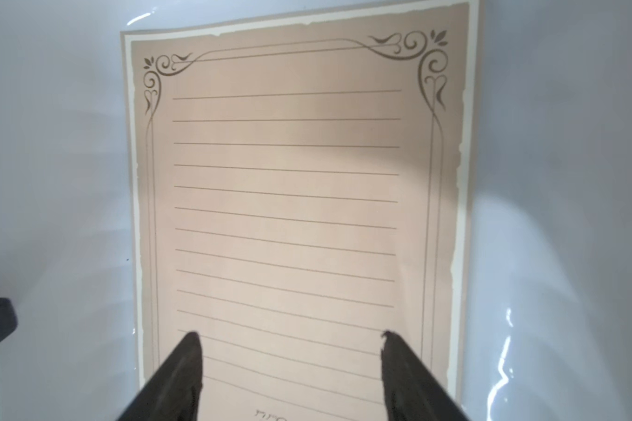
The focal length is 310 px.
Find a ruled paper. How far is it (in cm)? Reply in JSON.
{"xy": [301, 125], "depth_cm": 15.5}
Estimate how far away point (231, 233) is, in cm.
17.4
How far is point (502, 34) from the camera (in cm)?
12.5
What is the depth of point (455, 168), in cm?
13.2
